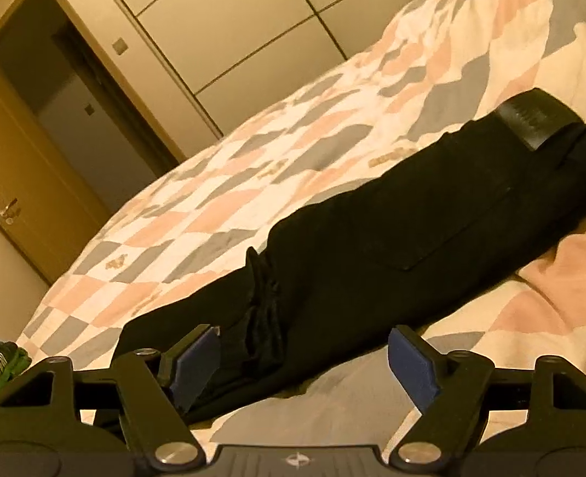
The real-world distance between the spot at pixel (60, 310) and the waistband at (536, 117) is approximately 109.8 centimetres.
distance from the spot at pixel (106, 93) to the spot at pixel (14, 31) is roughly 121.9 centimetres
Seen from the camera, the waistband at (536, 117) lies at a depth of 30.0 centimetres.
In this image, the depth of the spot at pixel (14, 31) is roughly 229.4 centimetres.
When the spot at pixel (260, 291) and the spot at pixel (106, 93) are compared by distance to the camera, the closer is the spot at pixel (260, 291).
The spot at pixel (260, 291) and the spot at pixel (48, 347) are 77.0 centimetres apart.
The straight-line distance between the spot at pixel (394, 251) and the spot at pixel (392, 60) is 78.0 centimetres.
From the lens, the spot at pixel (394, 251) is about 32.9 centimetres away.
